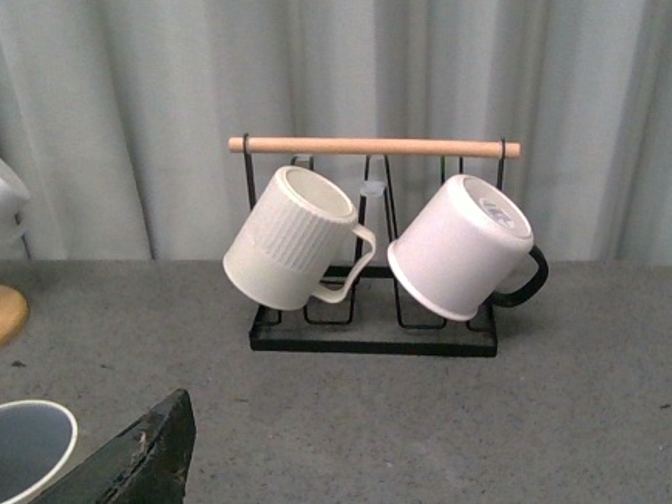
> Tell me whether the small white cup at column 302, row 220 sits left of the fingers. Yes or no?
yes
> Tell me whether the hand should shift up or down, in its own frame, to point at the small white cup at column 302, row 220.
down
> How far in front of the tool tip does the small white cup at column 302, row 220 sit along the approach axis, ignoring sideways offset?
353 millimeters
